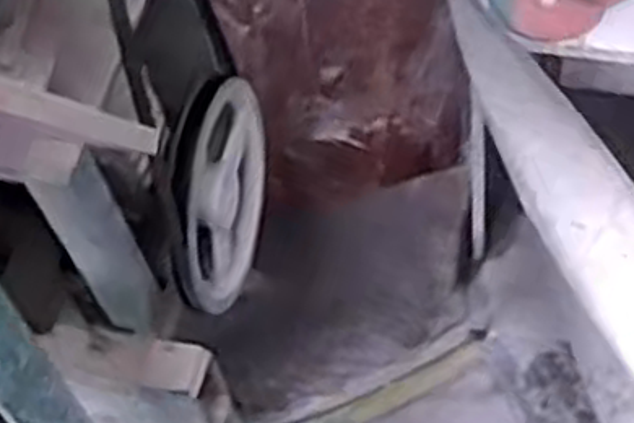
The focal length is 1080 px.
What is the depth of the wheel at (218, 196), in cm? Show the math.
Opposite edges: (219, 78), (218, 316)
Real size ≈ 21.9 cm
Size in the image = √((219 - 218)² + (316 - 78)²) = 238 px
Depth = focal length · real size / size in the image = 1080 · 21.9 / 238 = 99.4 cm
